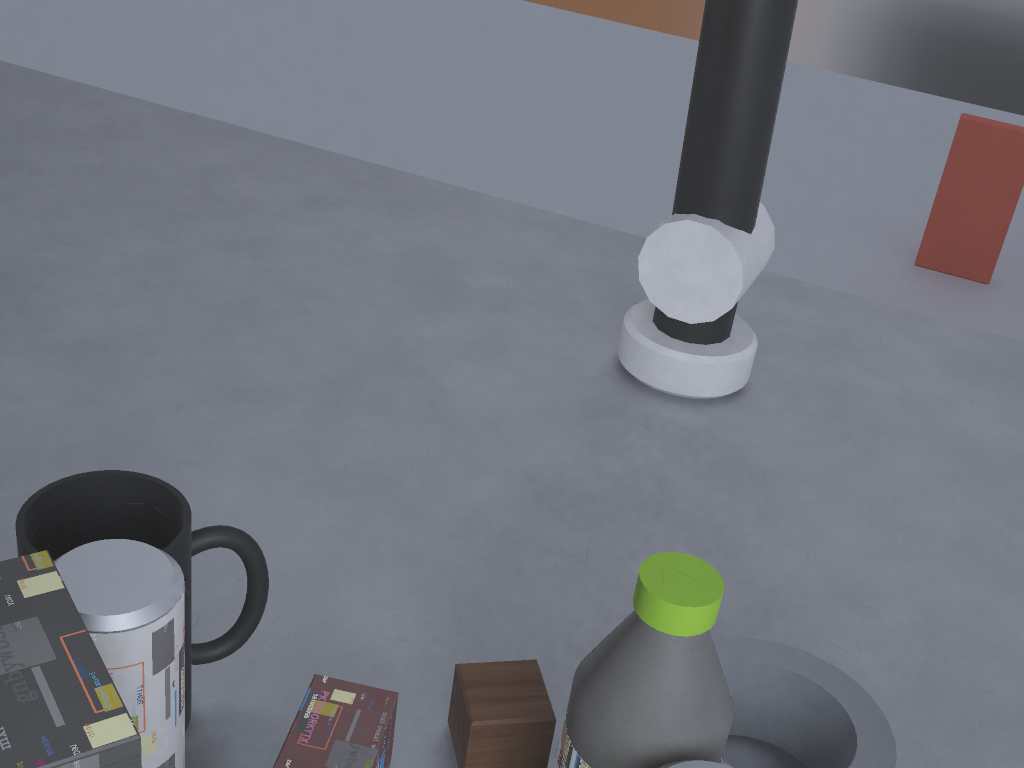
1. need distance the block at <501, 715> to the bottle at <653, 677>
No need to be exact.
Approximately 0.15 meters
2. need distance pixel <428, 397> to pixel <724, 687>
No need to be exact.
Approximately 0.45 meters
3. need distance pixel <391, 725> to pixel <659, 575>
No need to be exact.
Approximately 0.18 meters
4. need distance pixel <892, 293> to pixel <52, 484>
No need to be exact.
Approximately 2.73 meters
